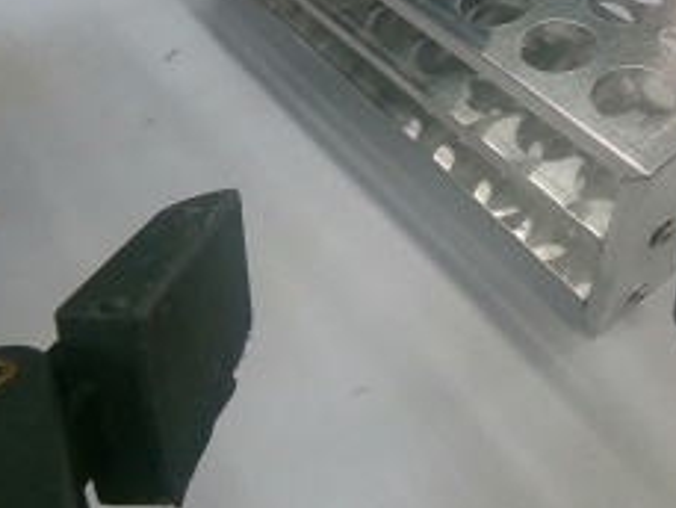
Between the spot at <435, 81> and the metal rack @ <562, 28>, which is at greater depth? The spot at <435, 81>
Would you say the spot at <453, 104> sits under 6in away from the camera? No
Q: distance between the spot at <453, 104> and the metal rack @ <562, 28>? 1.6in
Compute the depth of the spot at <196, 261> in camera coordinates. 3.4in
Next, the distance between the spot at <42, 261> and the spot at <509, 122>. 6.6in
